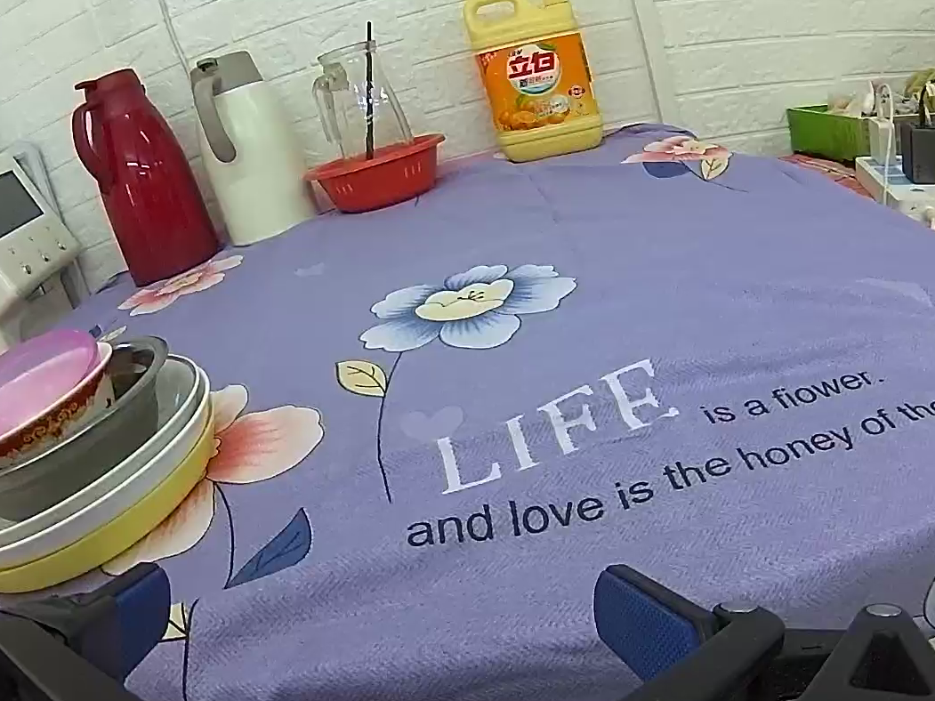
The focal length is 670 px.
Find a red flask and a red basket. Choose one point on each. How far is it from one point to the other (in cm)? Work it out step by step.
Red flask: pixel (126, 147), depth ≈ 79.5 cm
Red basket: pixel (403, 171), depth ≈ 77.6 cm
Gap across the image ≈ 37.4 cm
Depth gap = 79.5 - 77.6 = 1.9 cm
Total distance = √(gap across the image² + depth gap²) = √(37.4² + 1.9²) = 37.4 cm
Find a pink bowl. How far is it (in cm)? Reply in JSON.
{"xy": [18, 388], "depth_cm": 33.7}
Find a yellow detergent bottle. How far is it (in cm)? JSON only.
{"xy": [531, 59], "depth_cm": 75.7}
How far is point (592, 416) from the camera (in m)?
0.27
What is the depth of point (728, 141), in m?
0.89
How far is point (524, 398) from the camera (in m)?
0.30
